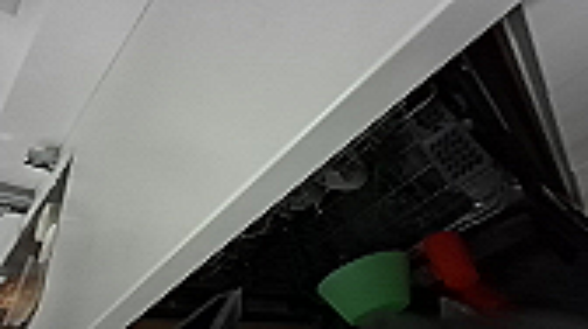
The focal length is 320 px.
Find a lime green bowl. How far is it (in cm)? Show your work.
Location: (369, 285)
Opposite edges: (328, 301), (407, 274)
Span in pixels = sqrt((407 - 328)^2 + (301 - 274)^2) = 83 px
Physical span: about 16.4 cm
Distance = focal length * physical span / span in pixels = 320 * 16.4 / 83 = 63.2 cm
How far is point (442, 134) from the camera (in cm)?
61.9
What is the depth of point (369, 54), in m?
0.184
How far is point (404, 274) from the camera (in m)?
0.614
